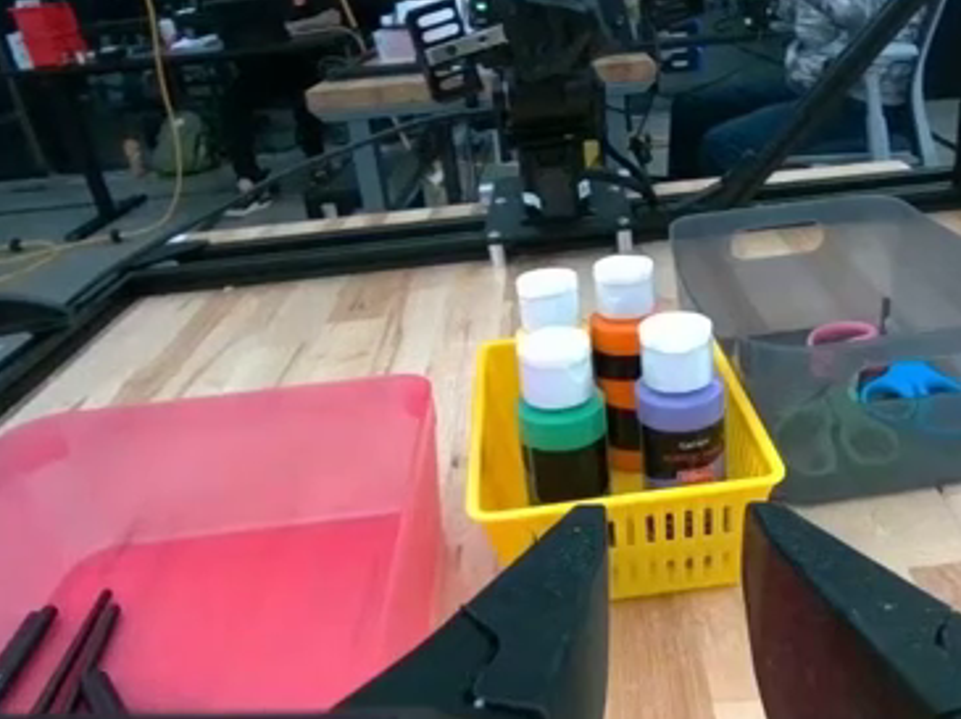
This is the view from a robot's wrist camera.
width of the white cap seen at [675, 333] ... 0.025 metres.
point-to-point distance the white cap seen at [675, 333]–the bottle seen at [683, 396] ... 0.023 metres.
